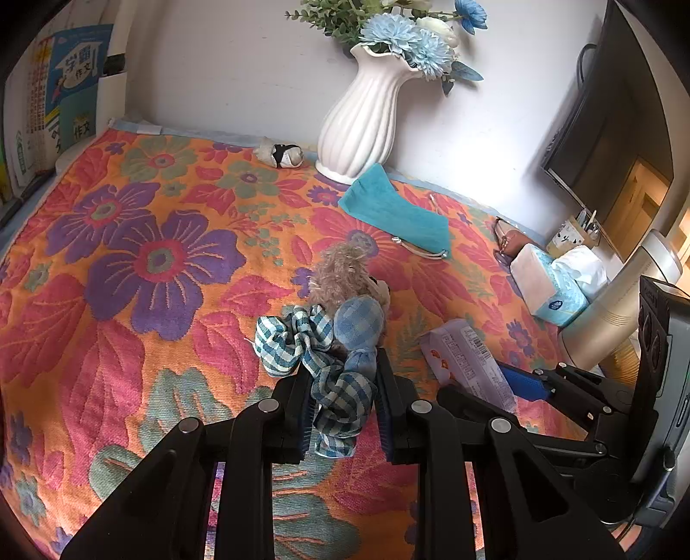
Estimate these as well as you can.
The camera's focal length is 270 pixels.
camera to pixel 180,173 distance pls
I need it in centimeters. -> 21.6cm
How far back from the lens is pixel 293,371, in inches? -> 4.0in
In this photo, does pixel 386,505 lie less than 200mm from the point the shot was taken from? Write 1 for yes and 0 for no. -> 1
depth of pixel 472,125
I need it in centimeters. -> 37.6cm
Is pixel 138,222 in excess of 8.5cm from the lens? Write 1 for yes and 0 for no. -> 1
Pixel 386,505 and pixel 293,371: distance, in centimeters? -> 8.4cm
